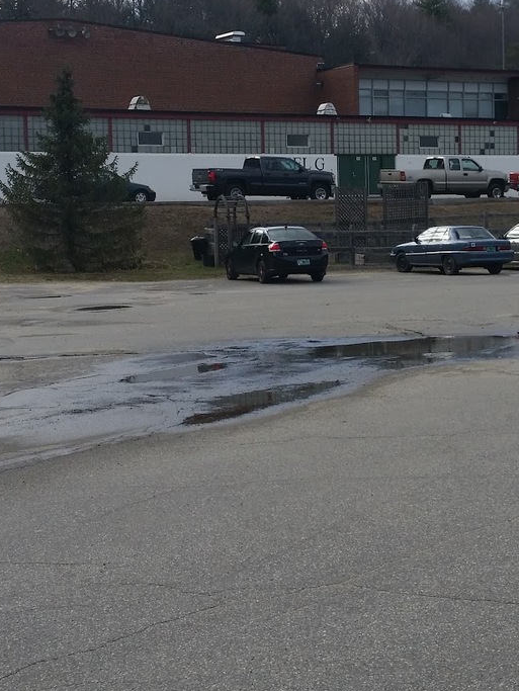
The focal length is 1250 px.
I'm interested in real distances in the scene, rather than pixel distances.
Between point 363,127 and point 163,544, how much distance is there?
60.9 metres

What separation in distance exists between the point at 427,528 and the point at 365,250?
34.5m

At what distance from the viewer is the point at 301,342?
1820 centimetres

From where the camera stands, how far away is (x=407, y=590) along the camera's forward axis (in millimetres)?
6296

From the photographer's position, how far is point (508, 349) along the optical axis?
1664 cm

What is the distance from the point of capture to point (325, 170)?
61405 mm

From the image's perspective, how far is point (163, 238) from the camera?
154ft

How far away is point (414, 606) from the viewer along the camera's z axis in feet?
19.9

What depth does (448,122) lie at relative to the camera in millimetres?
67270

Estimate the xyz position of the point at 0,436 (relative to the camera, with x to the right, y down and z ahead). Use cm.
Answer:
(-228, 80, 1128)

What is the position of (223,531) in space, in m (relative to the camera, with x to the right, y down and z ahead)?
(-0.22, 1.12, 7.62)

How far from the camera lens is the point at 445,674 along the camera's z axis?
5170mm

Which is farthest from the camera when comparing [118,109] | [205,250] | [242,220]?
[118,109]

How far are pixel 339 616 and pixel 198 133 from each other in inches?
2327

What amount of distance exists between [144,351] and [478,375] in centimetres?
530

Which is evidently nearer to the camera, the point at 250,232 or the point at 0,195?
the point at 250,232

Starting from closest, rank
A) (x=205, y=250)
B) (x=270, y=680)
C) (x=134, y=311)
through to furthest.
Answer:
(x=270, y=680), (x=134, y=311), (x=205, y=250)

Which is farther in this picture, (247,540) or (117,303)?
(117,303)

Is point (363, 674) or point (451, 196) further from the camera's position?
point (451, 196)

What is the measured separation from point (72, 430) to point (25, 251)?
29.6 m

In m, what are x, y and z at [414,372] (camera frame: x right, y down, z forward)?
(1.81, 0.32, 14.54)

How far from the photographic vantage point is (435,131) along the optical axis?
67.0 meters

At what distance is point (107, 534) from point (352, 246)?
34623mm
